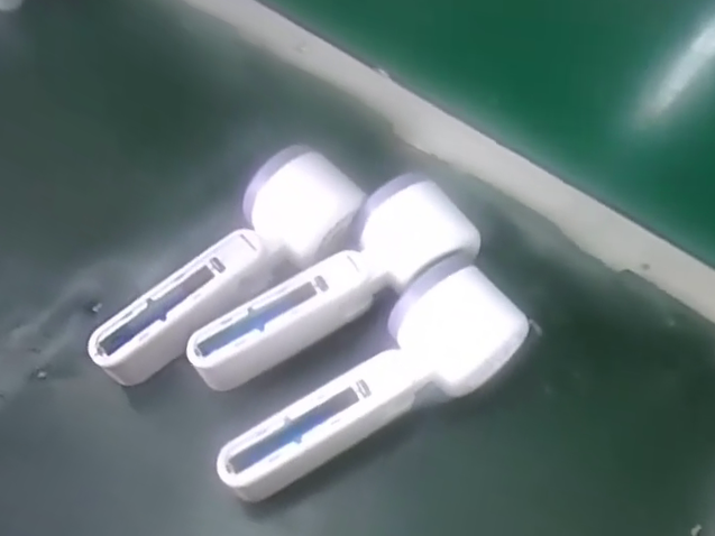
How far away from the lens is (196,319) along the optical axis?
36.6cm

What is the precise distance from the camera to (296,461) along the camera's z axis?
0.327 m

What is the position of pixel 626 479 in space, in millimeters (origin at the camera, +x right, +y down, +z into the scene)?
(142, 112, 356)

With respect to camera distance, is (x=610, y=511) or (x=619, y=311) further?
(x=619, y=311)

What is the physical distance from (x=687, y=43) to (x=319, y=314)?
1.536 feet

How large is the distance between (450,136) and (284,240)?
163 millimetres

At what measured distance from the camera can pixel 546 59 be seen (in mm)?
645

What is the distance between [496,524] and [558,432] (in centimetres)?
5.9

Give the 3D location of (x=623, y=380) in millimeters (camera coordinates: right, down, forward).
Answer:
(148, 63, 377)

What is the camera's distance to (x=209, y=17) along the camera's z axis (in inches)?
20.78

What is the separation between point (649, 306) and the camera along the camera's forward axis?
0.389m

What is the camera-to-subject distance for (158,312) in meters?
0.362

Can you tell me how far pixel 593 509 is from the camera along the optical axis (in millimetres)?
352

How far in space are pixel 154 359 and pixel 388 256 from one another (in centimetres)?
13.4

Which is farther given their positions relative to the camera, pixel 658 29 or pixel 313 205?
pixel 658 29

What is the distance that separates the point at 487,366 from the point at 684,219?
0.418m

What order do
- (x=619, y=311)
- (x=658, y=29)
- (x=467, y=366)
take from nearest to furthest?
1. (x=467, y=366)
2. (x=619, y=311)
3. (x=658, y=29)

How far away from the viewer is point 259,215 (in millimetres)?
388

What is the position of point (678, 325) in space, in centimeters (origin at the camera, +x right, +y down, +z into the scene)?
(18.3, 3.3, 38.4)

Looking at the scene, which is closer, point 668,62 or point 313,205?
point 313,205

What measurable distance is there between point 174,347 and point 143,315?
0.024 metres

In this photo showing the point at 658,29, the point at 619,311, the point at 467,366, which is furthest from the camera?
the point at 658,29

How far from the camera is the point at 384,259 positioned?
1.226ft
